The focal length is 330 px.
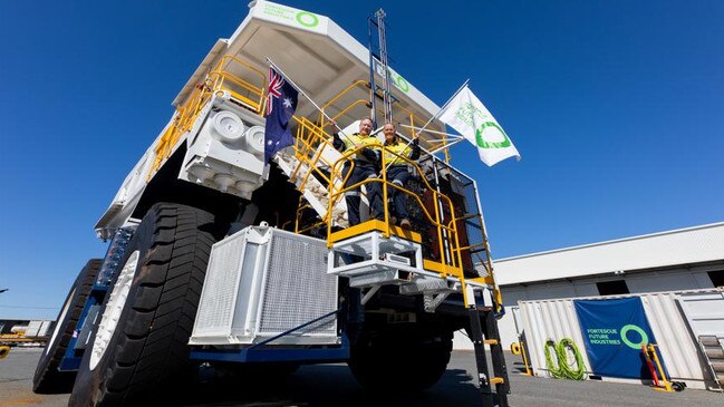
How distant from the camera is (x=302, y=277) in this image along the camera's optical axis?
315cm

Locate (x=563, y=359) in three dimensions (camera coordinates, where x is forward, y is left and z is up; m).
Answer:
(10.27, -6.36, -4.92)

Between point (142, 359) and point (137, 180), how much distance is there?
5.94 m

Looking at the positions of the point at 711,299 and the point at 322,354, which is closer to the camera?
the point at 322,354

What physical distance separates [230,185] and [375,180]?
2326 millimetres

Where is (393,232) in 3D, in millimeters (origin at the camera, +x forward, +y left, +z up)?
(2859, -274, -254)

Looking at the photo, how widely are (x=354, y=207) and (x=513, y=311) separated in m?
21.3

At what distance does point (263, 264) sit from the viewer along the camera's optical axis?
9.64ft

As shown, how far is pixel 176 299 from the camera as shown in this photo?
3.37 m

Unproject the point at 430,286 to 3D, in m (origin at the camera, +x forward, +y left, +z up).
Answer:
(3.18, -0.66, -0.81)

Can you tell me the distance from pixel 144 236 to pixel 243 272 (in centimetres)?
211

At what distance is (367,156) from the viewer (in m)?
3.76

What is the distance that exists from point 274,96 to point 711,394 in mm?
11232

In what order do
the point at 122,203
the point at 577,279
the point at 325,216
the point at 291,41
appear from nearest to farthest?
1. the point at 325,216
2. the point at 291,41
3. the point at 122,203
4. the point at 577,279

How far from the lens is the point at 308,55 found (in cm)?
591

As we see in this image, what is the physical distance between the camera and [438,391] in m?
6.52

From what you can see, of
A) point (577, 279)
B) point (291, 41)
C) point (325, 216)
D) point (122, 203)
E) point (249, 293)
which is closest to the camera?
point (249, 293)

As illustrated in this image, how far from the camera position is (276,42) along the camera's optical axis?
567 cm

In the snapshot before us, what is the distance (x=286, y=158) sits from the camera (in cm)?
455

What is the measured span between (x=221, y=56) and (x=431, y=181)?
4.67 metres

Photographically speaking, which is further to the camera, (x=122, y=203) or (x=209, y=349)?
(x=122, y=203)

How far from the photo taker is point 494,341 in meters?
2.91

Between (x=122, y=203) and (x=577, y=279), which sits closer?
(x=122, y=203)
